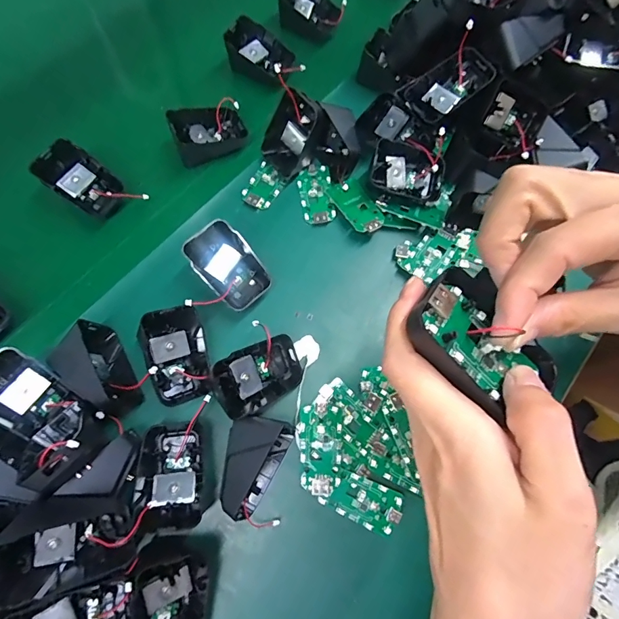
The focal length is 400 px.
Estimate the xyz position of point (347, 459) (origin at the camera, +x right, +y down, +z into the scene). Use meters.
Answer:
(0.029, 0.114, 0.304)

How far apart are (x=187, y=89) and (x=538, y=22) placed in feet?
2.49

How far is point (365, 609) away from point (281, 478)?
0.11 m

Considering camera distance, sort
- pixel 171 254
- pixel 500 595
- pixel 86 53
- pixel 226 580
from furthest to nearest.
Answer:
pixel 86 53
pixel 171 254
pixel 226 580
pixel 500 595

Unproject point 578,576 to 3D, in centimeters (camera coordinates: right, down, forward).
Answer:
(8.9, 8.8, 13.2)

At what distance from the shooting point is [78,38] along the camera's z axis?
0.76m

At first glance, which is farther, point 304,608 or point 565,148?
point 565,148

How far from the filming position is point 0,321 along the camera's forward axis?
32.5cm

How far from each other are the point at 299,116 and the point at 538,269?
0.27 metres

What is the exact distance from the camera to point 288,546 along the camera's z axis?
0.956 ft

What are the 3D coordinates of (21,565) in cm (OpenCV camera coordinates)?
(-15.7, 13.9, 21.8)

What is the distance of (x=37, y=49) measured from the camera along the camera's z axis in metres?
0.74

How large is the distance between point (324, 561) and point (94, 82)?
3.118ft

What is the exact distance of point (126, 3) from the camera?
744 millimetres

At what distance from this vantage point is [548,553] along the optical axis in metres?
0.13

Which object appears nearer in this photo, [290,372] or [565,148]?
[290,372]

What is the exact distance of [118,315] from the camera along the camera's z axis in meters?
0.33

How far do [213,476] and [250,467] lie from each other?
1.81 inches

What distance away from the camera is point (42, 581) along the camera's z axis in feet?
0.75

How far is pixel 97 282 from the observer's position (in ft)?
1.18

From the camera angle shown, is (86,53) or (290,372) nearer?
(290,372)

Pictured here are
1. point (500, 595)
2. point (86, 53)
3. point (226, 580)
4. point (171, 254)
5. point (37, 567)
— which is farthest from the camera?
point (86, 53)
